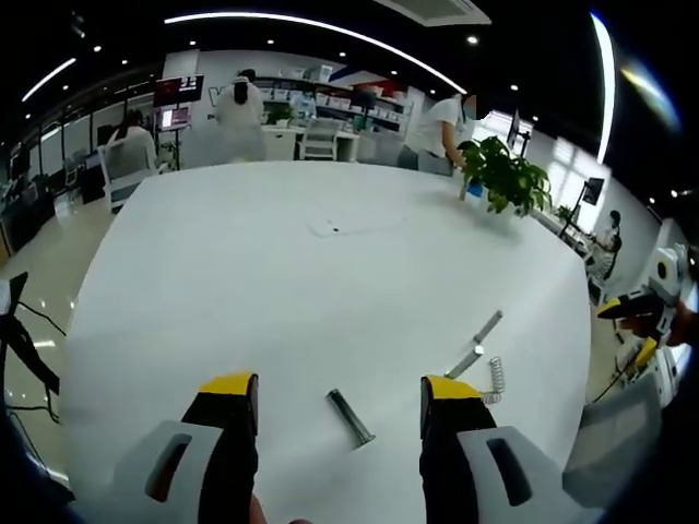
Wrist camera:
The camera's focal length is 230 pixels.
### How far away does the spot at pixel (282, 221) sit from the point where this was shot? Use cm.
around 44.1 cm

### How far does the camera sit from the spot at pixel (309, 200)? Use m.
around 0.551 m

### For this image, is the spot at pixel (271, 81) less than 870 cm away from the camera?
yes

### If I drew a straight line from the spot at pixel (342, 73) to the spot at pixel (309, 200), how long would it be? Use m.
around 5.899 m

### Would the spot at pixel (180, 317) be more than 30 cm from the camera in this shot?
no

